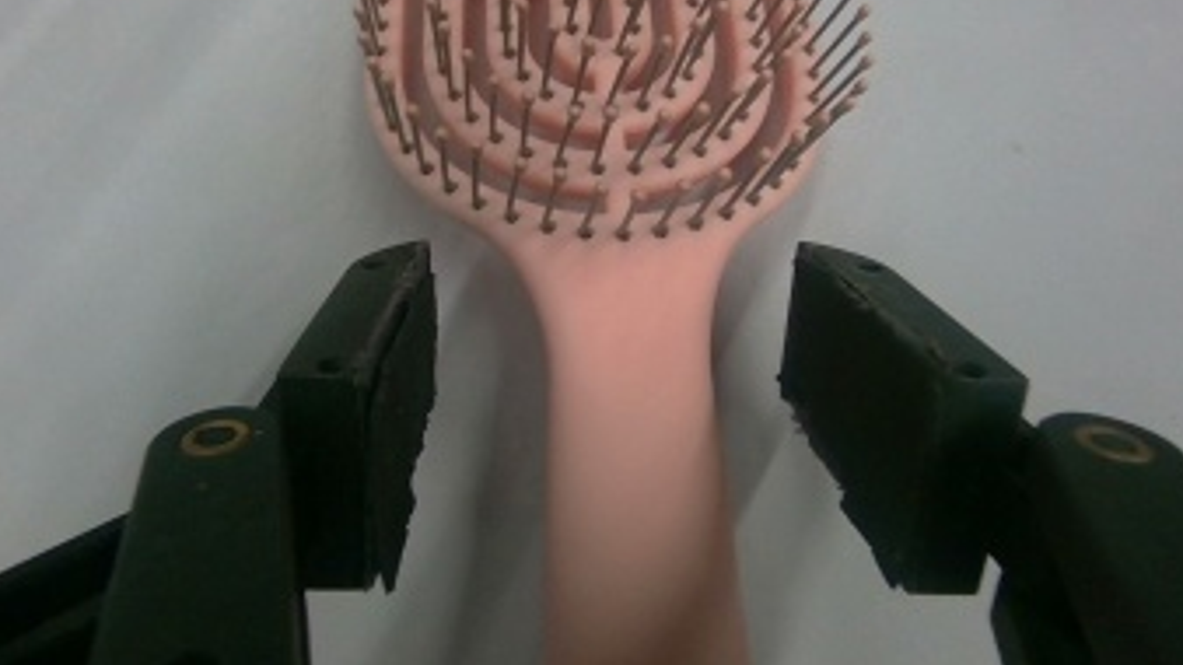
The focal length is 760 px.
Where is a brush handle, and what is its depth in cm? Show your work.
Position in the image: (642, 558)
Opposite edges: (547, 463), (719, 454)
Apparent size = sqrt((719 - 547)^2 + (463 - 454)^2) = 172 px
Real size: about 2.1 cm
Depth = focal length * real size / apparent size = 760 * 2.1 / 172 = 9.3 cm
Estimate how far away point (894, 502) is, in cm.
7.3
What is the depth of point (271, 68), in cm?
12.7
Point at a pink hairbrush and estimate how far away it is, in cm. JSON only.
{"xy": [614, 43], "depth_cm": 11.4}
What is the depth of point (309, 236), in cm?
11.9
